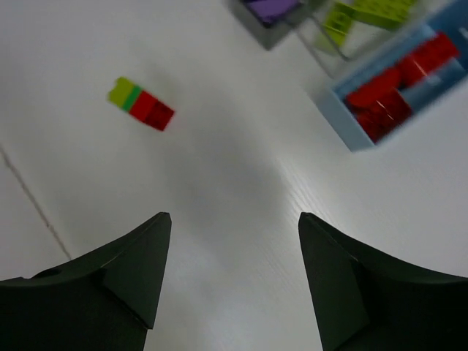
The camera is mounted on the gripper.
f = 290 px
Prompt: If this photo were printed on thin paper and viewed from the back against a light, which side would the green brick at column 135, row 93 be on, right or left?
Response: right

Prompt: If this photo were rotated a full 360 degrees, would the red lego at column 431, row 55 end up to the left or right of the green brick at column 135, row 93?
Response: right

